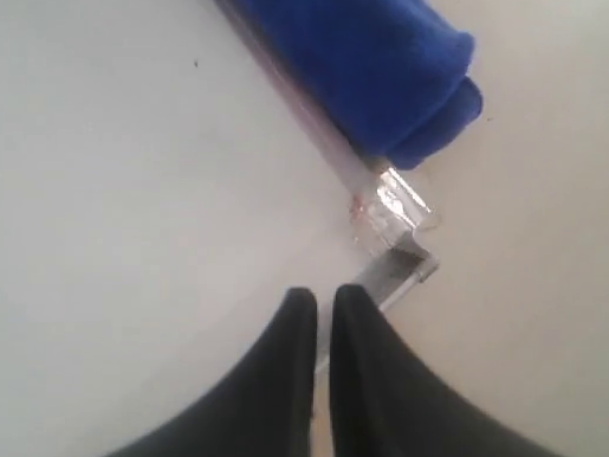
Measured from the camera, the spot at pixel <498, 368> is 28.4 centimetres away.
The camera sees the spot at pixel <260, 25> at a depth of 24.4 centimetres.
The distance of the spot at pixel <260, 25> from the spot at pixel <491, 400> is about 20.3 centimetres.
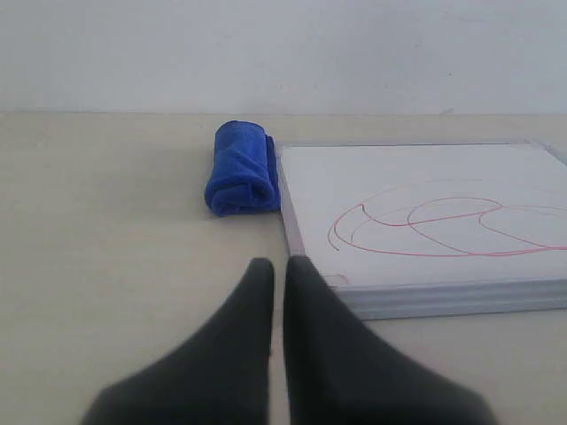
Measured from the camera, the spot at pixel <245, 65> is 63.8 centimetres away.
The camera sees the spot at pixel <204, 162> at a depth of 54.5 centimetres.
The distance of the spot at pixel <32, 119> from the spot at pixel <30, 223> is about 26.3 centimetres.
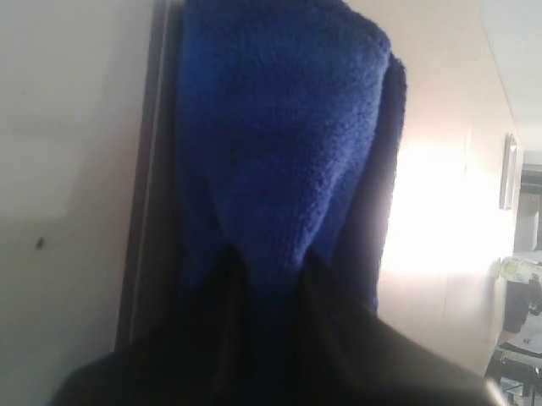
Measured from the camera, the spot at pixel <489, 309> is 95.6 centimetres away.
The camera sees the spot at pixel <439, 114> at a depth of 42.6 centimetres.
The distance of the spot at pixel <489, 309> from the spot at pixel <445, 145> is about 67.1 centimetres.
